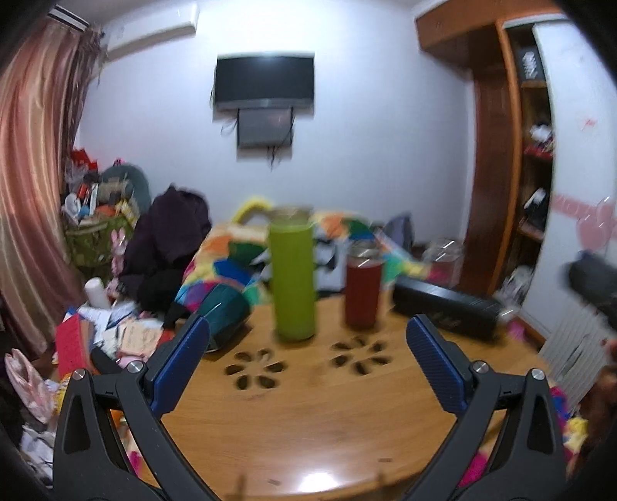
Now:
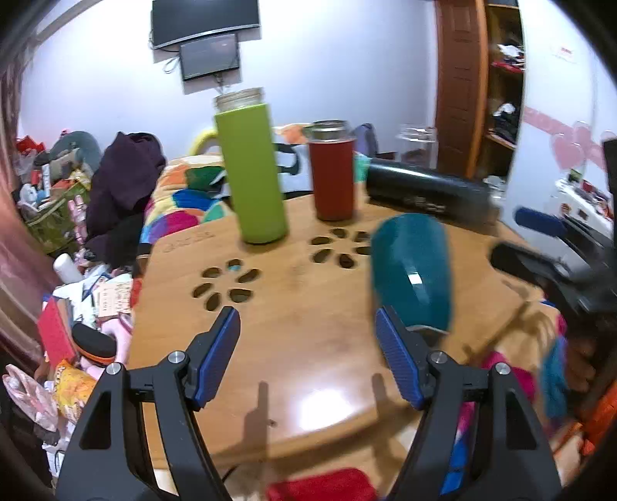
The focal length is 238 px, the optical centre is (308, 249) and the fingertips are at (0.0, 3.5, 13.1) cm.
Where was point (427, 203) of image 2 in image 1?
[444, 317]
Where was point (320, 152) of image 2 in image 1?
[353, 274]
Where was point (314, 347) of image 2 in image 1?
[318, 433]
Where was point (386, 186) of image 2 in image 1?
[409, 301]
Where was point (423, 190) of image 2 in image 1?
[441, 308]
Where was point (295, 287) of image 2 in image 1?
[314, 384]
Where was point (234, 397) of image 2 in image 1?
[247, 459]
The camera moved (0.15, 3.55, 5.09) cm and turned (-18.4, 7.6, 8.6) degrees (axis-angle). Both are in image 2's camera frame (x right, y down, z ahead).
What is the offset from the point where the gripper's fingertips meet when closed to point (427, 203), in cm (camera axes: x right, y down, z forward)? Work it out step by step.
Match in image 1: (444, 317)
Lens distortion: too large to triangulate
Depth ≈ 30.1 cm
Right of the camera ≈ 16.6 cm
Down from the camera ≈ -6.4 cm
Offset = (right, down, depth) - fingertips = (16.6, -6.4, 30.1) - (0.0, 3.5, 13.1) = (16.6, -9.9, 17.0) cm
If I closed now, would that point be between the fingertips? no
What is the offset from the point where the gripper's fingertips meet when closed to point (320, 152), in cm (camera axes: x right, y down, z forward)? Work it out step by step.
Match in image 1: (353, 274)
Lens distortion: too large to triangulate
Depth ≈ 26.3 cm
Right of the camera ≈ 1.3 cm
Down from the camera ≈ -11.4 cm
Offset = (right, down, depth) - fingertips = (1.3, -11.4, 26.3) - (0.0, 3.5, 13.1) = (1.3, -14.9, 13.2) cm
If I closed now, would that point be between the fingertips? no
